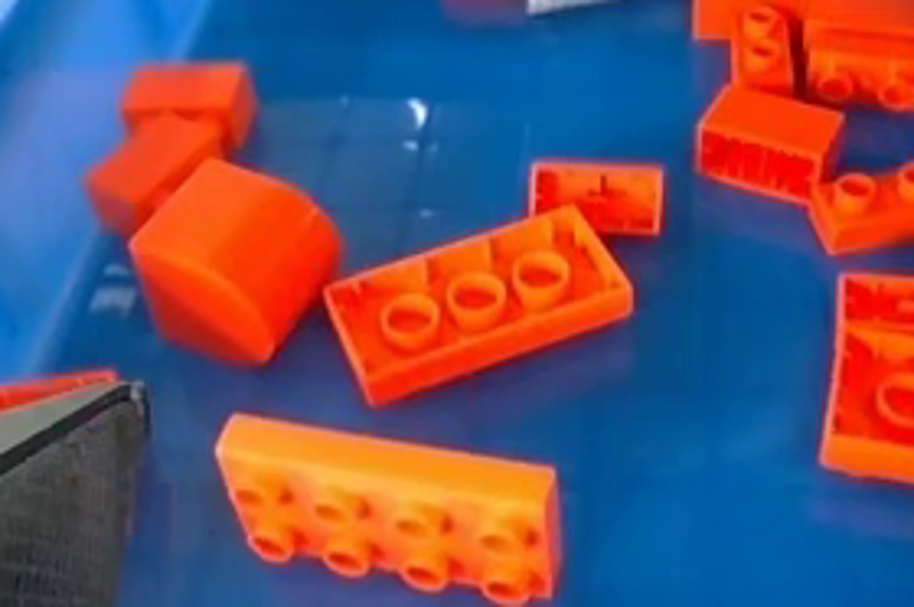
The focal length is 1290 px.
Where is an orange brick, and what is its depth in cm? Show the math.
Pixel: (357, 504)
Edges: (226, 485), (558, 541)
Size in the image = sqrt((558 - 226)^2 + (541 - 485)^2) = 337 px
True size ≈ 5.9 cm
Distance from the camera = focal length * true size / size in the image = 1290 * 5.9 / 337 = 22.6 cm
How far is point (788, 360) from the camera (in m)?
0.265
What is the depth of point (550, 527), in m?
0.221
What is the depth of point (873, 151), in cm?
30.3
